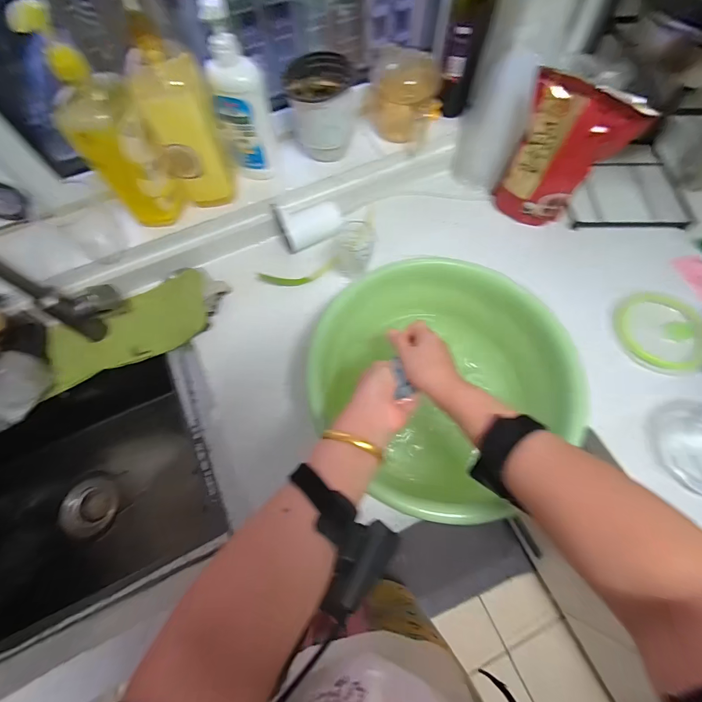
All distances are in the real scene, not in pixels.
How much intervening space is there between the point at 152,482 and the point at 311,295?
49.4 cm

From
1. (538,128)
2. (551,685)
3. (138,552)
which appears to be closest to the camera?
(538,128)

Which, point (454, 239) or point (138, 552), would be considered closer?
point (138, 552)

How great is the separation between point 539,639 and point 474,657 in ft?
0.676

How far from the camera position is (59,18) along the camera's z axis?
51.4 centimetres

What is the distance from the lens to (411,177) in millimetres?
763

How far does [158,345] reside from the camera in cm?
58.3

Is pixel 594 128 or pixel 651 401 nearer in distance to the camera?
pixel 594 128

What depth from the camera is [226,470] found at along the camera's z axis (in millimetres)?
512

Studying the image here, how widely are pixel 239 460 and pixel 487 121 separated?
2.471 ft

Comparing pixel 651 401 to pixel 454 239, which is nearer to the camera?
pixel 651 401

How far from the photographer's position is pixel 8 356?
19.52 inches

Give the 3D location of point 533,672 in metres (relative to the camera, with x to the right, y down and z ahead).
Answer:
(0.550, 0.971, 1.056)

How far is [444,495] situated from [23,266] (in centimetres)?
75.3

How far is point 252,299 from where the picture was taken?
0.620m

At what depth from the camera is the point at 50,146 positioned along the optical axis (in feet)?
1.854

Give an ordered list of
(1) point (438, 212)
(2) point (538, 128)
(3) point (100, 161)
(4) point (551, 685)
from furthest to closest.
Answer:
(4) point (551, 685) > (1) point (438, 212) > (2) point (538, 128) > (3) point (100, 161)

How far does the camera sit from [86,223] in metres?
0.548

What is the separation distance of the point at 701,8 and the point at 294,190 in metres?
0.656

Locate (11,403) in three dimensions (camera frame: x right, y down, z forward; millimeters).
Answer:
(-508, 77, 503)

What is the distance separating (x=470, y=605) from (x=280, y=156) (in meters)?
1.423

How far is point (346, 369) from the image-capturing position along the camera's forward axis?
1.712 feet

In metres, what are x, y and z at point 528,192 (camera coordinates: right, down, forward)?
(0.330, -0.298, 0.630)
